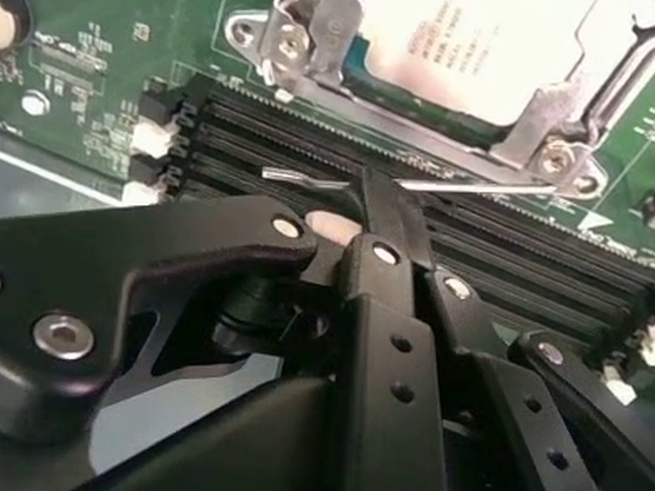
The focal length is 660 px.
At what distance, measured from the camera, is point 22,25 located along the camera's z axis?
0.568ft

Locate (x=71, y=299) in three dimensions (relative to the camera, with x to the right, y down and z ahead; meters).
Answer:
(-0.029, 0.006, 0.075)

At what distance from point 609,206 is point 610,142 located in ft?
0.063

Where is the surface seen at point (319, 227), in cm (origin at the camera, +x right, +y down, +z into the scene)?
(-0.1, -0.3, 12.7)

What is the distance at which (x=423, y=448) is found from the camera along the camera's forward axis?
0.074 metres

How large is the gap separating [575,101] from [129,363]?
0.371 ft

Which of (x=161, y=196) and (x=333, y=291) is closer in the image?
(x=333, y=291)

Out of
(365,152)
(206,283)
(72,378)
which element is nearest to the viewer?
(72,378)

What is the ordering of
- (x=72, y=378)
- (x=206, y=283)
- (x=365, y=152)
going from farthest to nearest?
(x=365, y=152) → (x=206, y=283) → (x=72, y=378)

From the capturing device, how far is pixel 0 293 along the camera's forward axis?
7.1 centimetres

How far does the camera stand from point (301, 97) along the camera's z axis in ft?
0.559

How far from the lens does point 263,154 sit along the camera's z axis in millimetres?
184

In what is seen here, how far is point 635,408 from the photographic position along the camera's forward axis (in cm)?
21.4

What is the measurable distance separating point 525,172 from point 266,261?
92 millimetres

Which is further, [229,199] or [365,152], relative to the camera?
[365,152]

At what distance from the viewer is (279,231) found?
0.108 m

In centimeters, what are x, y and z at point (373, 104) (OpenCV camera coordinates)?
(1.1, -3.5, 16.4)

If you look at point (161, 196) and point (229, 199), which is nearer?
point (229, 199)

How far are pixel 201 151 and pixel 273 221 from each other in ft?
0.269

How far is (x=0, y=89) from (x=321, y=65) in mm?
100

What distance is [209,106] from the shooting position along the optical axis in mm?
174

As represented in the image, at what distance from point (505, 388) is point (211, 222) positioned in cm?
5.0

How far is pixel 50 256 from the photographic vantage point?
3.11 inches
